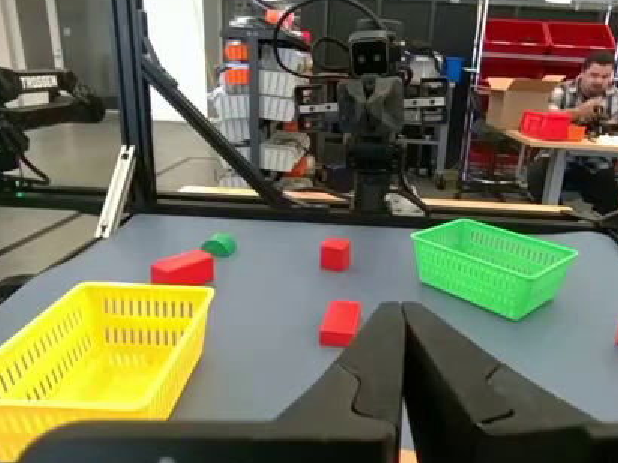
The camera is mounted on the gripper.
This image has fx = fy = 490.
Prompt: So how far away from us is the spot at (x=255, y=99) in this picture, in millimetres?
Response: around 2747 millimetres

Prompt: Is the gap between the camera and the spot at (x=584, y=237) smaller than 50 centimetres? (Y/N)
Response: N

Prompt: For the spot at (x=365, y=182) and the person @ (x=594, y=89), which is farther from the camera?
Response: the person @ (x=594, y=89)

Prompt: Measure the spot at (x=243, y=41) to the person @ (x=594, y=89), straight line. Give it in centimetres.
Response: around 199.6 centimetres

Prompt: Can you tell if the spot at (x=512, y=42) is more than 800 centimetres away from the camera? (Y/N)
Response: N

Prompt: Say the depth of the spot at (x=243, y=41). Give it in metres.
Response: around 2.712 metres

